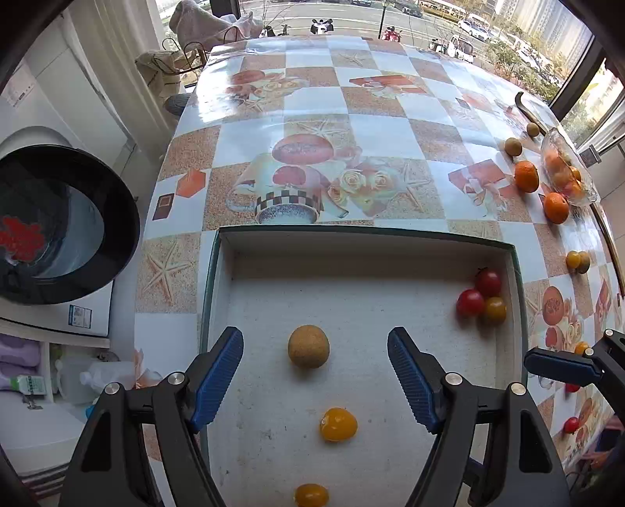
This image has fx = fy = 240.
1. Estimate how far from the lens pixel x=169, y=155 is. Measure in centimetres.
That's 19.9 centimetres.
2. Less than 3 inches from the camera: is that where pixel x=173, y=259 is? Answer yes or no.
No
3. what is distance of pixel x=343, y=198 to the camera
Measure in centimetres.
18.2 centimetres.
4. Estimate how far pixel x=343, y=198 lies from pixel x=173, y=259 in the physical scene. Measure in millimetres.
About 142 millimetres, straight-line.
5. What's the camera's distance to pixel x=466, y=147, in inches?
8.2 inches, roughly.
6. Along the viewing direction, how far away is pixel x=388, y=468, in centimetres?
Roughly 11.8 centimetres.
